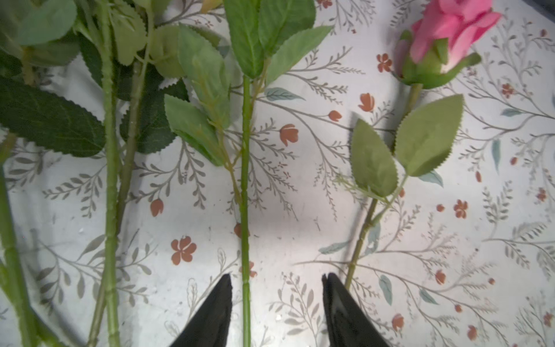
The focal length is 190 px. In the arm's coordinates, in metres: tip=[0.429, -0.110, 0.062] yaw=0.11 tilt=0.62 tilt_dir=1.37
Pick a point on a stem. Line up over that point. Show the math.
Stem: pixel (247, 106)
Going straight down, the gripper lands at: (262, 258)
Offset right in the picture ≈ -0.012 m
Offset up in the picture ≈ 0.099 m
Picture right, in the arm's axes = (cos(yaw), sin(yaw)) = (cos(0.11), sin(0.11)) = (0.994, 0.110)
Picture up, in the arm's axes = (-sin(yaw), cos(yaw)) = (-0.110, 0.994)
Move = offset right × picture right + offset up × picture up = -0.012 × (0.994, 0.110) + 0.099 × (-0.110, 0.994) = (-0.023, 0.097) m
New position = tip + move = (0.429, -0.110) + (-0.023, 0.097) = (0.406, -0.013) m
Length of the move = √((-0.023)² + 0.097²) = 0.100 m
Already lined up (within 0.02 m)? 0.100 ≥ 0.02, so no
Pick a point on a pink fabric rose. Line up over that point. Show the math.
Pink fabric rose: pixel (459, 20)
Going straight down, the gripper lands at: (262, 258)
Offset right in the picture ≈ 0.126 m
Offset up in the picture ≈ 0.152 m
Picture right, in the arm's axes = (cos(yaw), sin(yaw)) = (cos(0.11), sin(0.11)) = (0.994, 0.110)
Picture up, in the arm's axes = (-sin(yaw), cos(yaw)) = (-0.110, 0.994)
Move = offset right × picture right + offset up × picture up = 0.126 × (0.994, 0.110) + 0.152 × (-0.110, 0.994) = (0.109, 0.165) m
New position = tip + move = (0.429, -0.110) + (0.109, 0.165) = (0.538, 0.055) m
Length of the move = √(0.109² + 0.165²) = 0.198 m
Already lined up (within 0.02 m)? 0.198 ≥ 0.02, so no
